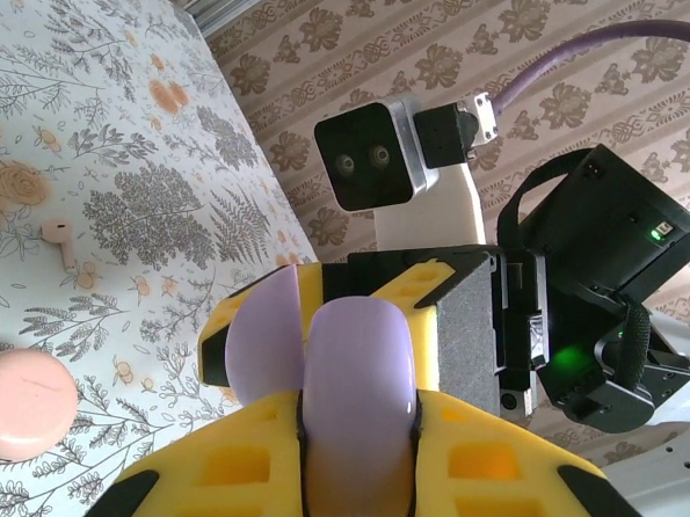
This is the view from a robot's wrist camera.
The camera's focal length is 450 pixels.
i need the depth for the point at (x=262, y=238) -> 55.1 cm
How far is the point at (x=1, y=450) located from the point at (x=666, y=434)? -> 80.1 cm
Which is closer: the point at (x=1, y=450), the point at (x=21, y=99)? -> the point at (x=1, y=450)
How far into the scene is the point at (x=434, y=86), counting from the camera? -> 68.7 cm
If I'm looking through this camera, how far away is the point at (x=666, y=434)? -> 66.3 cm
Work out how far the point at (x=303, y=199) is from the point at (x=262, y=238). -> 22.6 cm
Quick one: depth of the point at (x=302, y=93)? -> 73.0 cm
